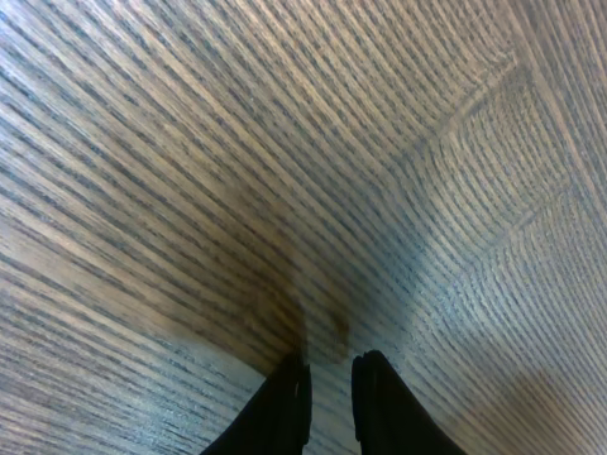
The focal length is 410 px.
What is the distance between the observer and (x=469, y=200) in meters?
0.093

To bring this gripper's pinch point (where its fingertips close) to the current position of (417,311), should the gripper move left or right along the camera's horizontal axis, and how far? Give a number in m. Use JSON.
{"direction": "right", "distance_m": 0.022}

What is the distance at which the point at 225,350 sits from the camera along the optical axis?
0.297 ft

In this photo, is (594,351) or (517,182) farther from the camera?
(594,351)

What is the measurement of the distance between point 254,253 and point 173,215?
17 mm

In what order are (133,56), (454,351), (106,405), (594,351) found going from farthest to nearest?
(594,351) > (454,351) > (106,405) > (133,56)

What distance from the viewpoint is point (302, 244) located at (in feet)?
0.282

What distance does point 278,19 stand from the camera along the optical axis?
0.069 meters

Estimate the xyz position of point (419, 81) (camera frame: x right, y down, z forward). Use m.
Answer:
(0.023, -0.029, 0.079)

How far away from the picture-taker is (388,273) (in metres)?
0.095

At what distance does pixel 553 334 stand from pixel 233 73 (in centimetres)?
12.0

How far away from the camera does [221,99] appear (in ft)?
0.233

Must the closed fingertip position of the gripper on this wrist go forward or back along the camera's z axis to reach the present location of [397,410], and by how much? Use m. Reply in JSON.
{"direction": "back", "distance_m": 0.031}

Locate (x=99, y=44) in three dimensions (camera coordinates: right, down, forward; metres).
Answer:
(-0.030, -0.027, 0.064)

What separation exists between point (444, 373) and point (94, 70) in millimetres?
110

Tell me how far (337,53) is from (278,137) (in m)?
0.018

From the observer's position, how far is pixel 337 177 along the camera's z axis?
0.270ft

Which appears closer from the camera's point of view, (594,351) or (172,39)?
(172,39)

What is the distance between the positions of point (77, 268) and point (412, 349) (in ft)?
0.262

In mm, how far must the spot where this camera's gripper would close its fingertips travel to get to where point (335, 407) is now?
18

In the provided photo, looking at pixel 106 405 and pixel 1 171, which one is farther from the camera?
pixel 106 405

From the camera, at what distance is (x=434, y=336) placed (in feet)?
0.352

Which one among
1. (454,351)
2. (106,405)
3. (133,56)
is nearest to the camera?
(133,56)

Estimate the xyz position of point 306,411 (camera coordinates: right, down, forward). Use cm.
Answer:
(0.1, 4.6, 10.3)

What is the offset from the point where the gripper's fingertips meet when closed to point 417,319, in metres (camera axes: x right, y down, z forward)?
(0.023, -0.010, 0.008)

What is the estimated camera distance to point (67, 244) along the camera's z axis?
2.89 inches

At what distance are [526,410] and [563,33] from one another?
0.388 feet
